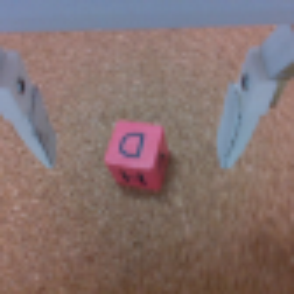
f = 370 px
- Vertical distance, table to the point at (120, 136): 4 cm
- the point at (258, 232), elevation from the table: 0 cm
